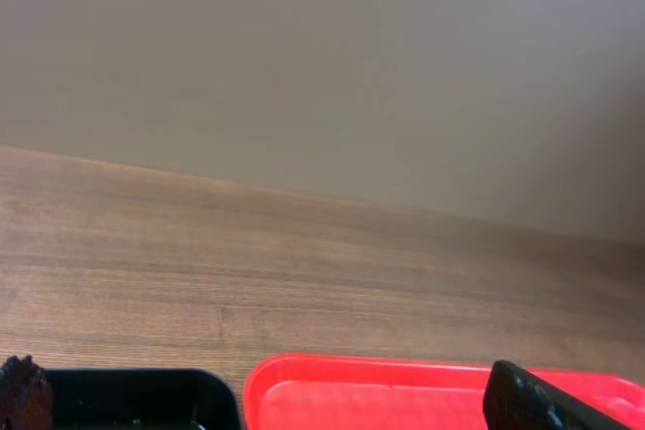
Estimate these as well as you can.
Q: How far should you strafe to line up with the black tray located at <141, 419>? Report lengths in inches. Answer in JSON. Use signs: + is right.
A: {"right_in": -3.0}
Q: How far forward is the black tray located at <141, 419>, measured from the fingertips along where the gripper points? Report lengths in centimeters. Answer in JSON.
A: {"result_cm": 11.8}
